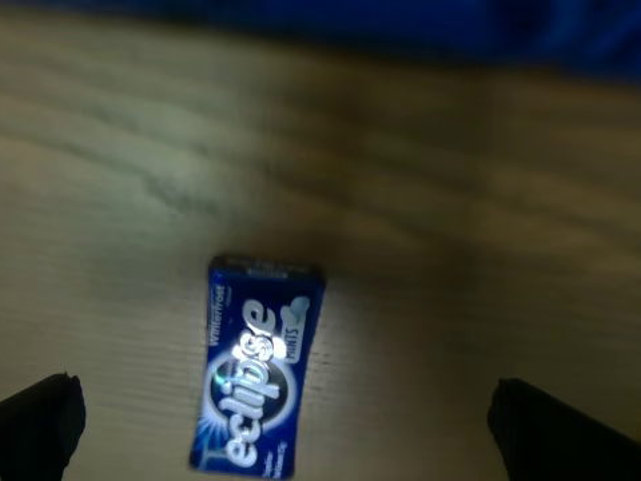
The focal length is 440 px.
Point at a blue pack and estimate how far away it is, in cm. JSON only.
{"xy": [265, 294], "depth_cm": 13.8}
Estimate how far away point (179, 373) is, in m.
0.17
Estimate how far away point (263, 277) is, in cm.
13.9
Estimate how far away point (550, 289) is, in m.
0.17
